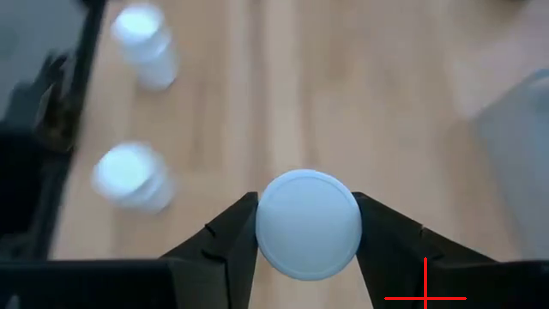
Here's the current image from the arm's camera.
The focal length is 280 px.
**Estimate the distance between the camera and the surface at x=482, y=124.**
approx. 334 millimetres

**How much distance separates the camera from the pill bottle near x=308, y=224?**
approx. 87 millimetres

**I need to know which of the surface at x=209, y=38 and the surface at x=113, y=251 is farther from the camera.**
the surface at x=209, y=38

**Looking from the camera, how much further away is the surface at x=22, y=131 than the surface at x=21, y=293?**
approx. 170 millimetres

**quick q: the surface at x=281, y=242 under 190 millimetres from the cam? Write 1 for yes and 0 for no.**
1

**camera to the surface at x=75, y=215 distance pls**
approx. 237 millimetres

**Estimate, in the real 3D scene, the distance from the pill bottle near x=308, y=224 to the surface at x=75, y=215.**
approx. 237 millimetres

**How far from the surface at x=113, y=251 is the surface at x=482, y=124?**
approx. 417 millimetres

